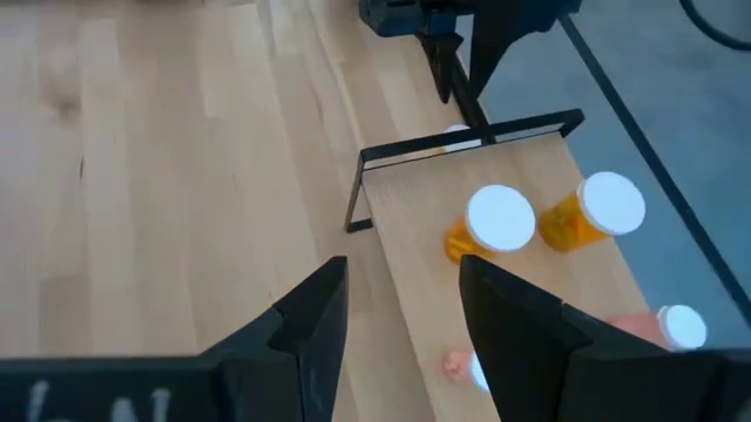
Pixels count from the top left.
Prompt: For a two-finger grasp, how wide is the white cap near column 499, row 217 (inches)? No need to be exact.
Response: 2 in

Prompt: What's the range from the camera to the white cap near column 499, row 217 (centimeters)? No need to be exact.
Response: 25 cm

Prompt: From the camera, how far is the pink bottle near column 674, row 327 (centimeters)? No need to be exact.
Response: 24 cm

